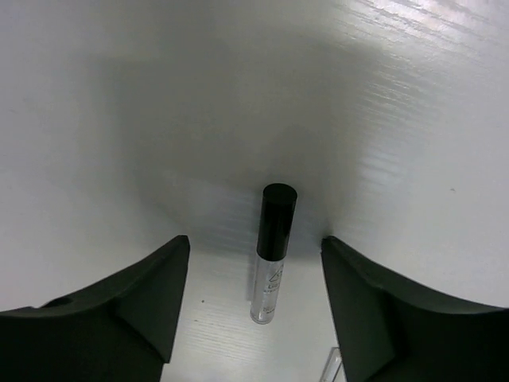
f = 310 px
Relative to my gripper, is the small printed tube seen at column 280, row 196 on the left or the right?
The small printed tube seen at column 280, row 196 lies to the gripper's right.
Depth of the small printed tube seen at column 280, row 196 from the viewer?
The camera is separated from the small printed tube seen at column 280, row 196 by 12.4 centimeters.
